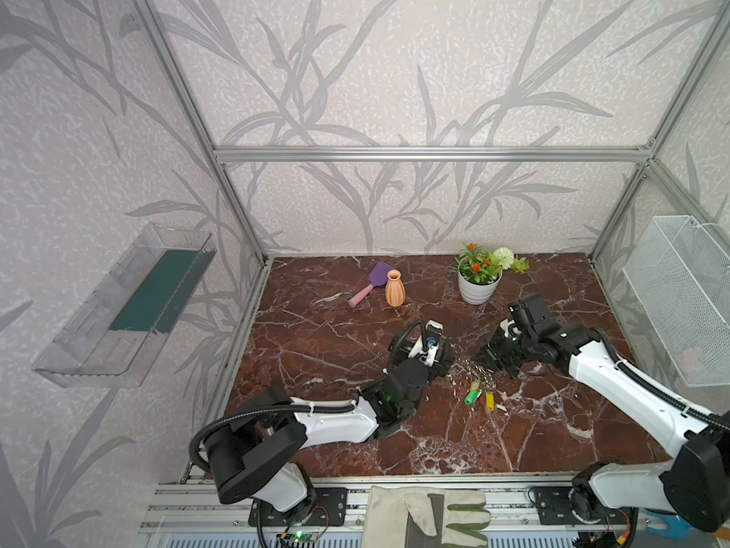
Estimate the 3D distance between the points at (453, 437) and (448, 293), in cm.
44.5
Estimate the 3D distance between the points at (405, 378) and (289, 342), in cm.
52.5
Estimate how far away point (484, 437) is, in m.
0.847
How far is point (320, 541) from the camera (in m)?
0.715
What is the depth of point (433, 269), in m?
1.197
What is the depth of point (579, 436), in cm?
84.7
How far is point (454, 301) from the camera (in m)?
1.110
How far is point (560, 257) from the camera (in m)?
1.240
